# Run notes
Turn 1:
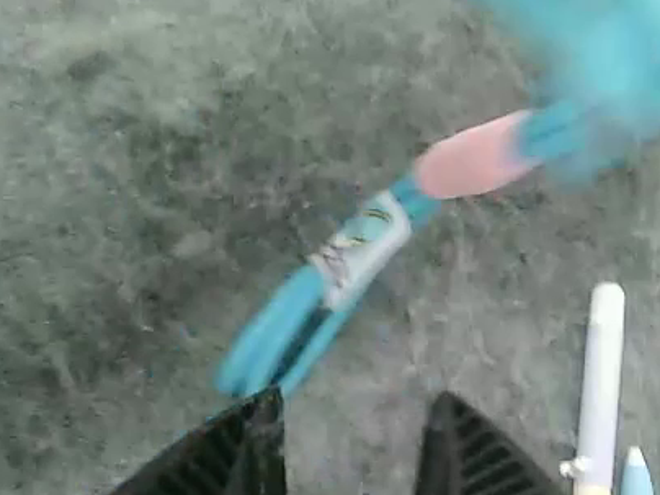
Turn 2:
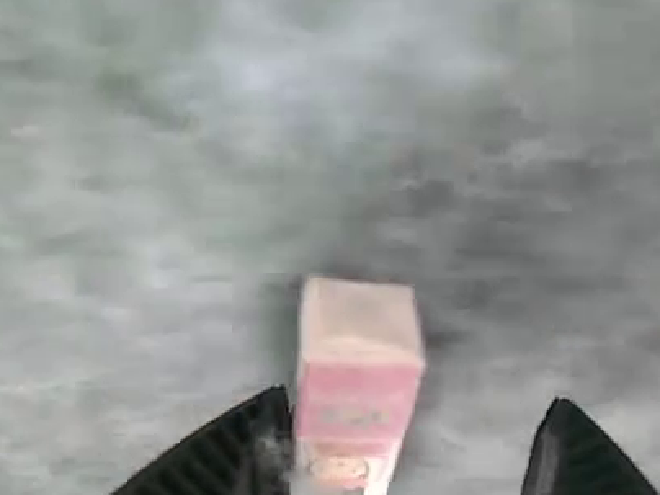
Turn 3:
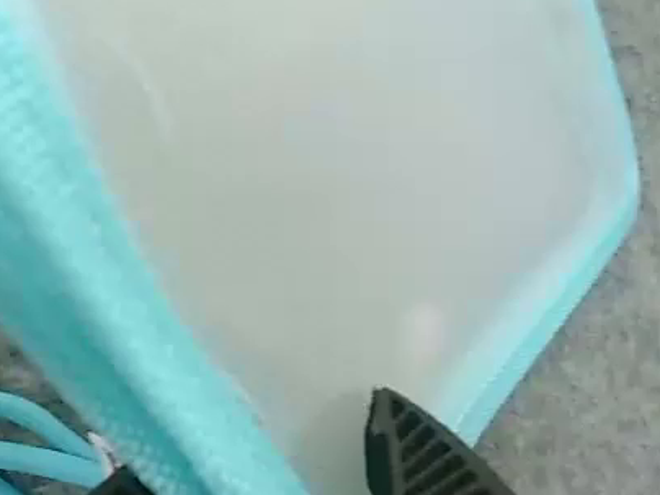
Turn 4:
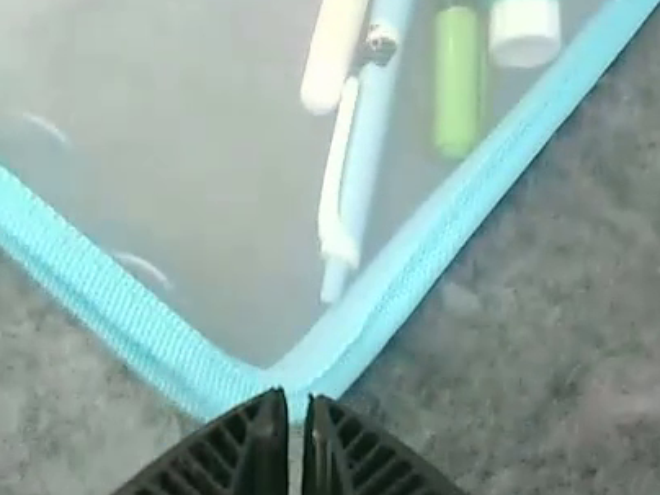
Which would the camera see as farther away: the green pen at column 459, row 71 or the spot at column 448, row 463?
The green pen at column 459, row 71.
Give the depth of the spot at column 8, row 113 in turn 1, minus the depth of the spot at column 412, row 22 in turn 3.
33 millimeters.
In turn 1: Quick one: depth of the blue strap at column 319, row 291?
~206 millimeters.
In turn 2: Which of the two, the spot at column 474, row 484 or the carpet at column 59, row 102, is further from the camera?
The spot at column 474, row 484.
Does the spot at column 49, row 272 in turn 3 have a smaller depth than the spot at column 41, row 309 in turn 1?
Yes.
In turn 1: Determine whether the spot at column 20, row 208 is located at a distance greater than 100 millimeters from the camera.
Yes.
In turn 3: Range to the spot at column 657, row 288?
~251 millimeters.
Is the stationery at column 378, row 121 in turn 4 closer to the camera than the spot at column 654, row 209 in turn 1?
Yes.
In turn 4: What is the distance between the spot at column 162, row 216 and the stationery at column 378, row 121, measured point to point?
~64 millimeters.
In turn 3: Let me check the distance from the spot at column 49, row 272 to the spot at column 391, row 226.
~104 millimeters.
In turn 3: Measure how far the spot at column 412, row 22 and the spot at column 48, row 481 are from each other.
~139 millimeters.
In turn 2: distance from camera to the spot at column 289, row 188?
~97 millimeters.
